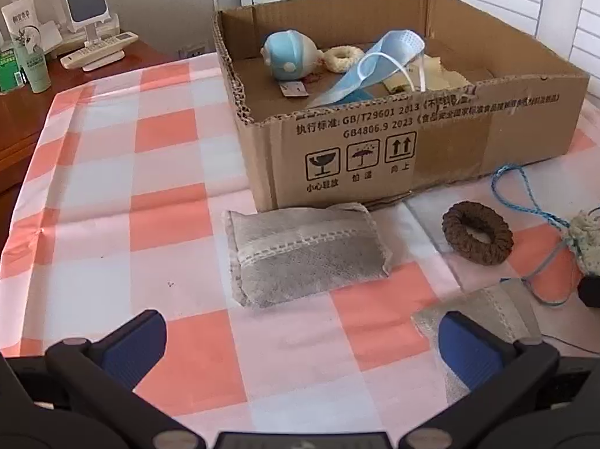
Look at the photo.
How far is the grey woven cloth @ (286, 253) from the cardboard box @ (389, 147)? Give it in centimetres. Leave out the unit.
8.6
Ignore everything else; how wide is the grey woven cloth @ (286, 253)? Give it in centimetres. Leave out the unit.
4.8
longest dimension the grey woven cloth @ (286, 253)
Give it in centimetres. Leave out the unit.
8.9
